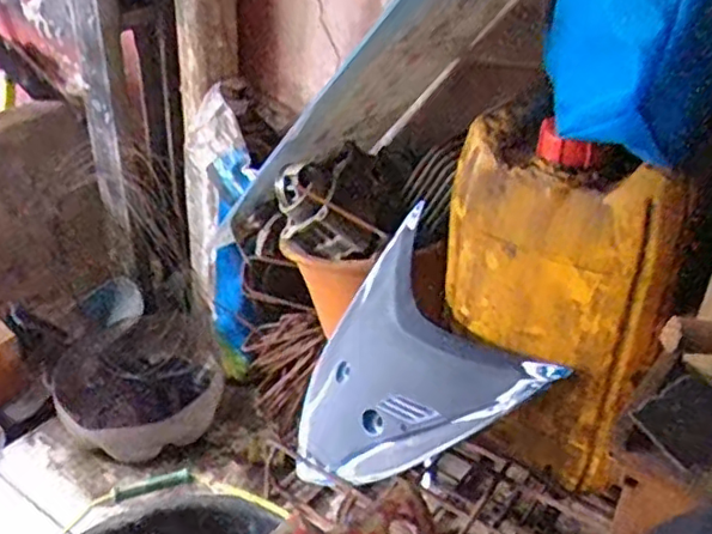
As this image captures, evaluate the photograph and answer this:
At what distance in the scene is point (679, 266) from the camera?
630 mm

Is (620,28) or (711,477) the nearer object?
(711,477)

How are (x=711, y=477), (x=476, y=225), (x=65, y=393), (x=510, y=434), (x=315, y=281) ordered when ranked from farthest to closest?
1. (x=65, y=393)
2. (x=315, y=281)
3. (x=510, y=434)
4. (x=476, y=225)
5. (x=711, y=477)

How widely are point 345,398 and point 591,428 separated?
0.27 meters

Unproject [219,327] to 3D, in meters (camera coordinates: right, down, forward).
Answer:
(-0.224, 0.099, 1.192)

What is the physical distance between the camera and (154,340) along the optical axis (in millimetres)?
1216

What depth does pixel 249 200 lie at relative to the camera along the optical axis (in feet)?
3.17

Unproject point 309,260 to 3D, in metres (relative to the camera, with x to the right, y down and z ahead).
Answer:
(-0.061, -0.009, 0.941)

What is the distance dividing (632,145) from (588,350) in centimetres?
20.2

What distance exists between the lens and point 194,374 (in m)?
1.22

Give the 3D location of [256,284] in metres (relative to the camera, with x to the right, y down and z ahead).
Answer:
(-0.159, 0.028, 1.160)

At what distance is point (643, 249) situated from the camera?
0.62 m

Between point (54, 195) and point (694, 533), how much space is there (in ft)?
4.06

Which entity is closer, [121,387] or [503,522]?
[503,522]

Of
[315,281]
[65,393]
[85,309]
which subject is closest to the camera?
[315,281]

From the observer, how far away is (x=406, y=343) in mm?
762

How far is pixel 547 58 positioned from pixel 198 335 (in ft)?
2.47

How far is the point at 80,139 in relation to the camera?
4.443 feet

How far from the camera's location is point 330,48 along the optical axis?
1.07m

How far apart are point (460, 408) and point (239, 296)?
0.52 meters

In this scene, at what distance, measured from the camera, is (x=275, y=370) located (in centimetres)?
115.4

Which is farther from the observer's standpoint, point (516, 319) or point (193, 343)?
point (193, 343)

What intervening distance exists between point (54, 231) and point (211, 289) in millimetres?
421
